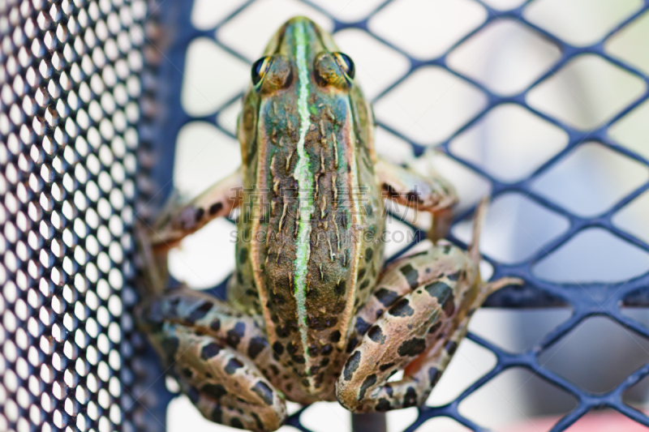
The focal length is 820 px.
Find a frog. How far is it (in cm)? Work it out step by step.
Position in the image: (311, 257)
Opposite edges: (276, 429), (321, 30)
Span in the image = sqrt((321 - 276)^2 + (429 - 30)^2) = 402 px
Real span: about 7.3 cm
Depth = focal length * real span / span in the image = 820 * 7.3 / 402 = 14.9 cm
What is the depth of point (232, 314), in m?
0.153
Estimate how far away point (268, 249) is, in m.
0.145
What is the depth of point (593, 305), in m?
0.150
